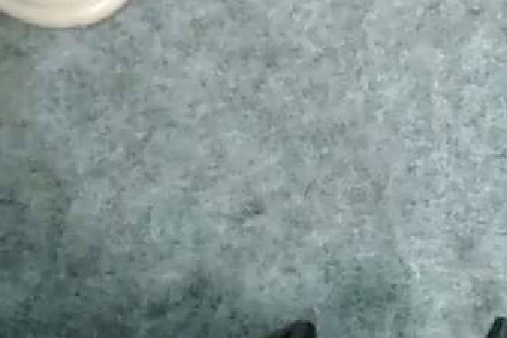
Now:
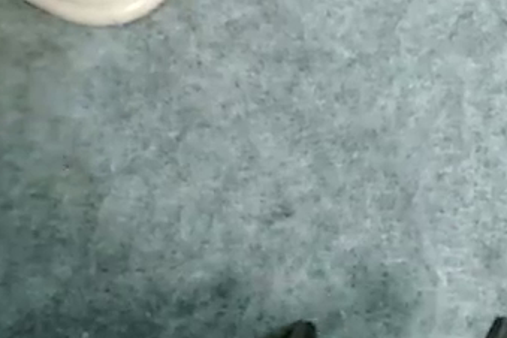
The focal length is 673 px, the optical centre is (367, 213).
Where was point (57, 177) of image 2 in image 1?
[24, 182]
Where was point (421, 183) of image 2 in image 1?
[391, 176]
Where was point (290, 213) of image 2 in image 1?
[261, 210]
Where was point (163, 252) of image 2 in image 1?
[133, 253]
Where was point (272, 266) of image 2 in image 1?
[244, 265]
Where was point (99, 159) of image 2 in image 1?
[66, 162]
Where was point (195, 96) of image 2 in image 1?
[161, 96]
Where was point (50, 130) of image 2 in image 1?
[15, 135]
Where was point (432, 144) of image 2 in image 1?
[403, 136]
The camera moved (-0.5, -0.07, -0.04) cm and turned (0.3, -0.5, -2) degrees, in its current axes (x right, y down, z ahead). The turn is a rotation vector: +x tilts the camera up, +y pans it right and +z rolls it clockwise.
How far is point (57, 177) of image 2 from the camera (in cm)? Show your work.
In image 1: (24, 182)
Lens distortion: small
With the camera's turn undone = (24, 182) rotated by (-0.3, 0.5, 2) degrees = (33, 174)
Disparity in x = 33 - 57 = -24 px
Pixels from centre = 33 - 367 = -334 px
Depth = (focal length × move right - pixels from centre × move ahead) / disparity = (673 × (-0.5) - (-334) × (-0.04)) / (-24) = (-336.5 - 13.36) / (-24) = -349.86 / (-24) = 14.6 cm
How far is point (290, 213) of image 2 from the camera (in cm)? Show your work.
In image 1: (261, 210)
Lens distortion: small
With the camera's turn undone = (261, 210) rotated by (-0.3, 0.5, 2) degrees = (267, 210)
Disparity in x = 267 - 290 = -23 px
Pixels from centre = 267 - 367 = -100 px
Depth = (focal length × move right - pixels from centre × move ahead) / disparity = (673 × (-0.5) - (-100) × (-0.04)) / (-23) = (-336.5 - 4) / (-23) = -340.5 / (-23) = 14.8 cm
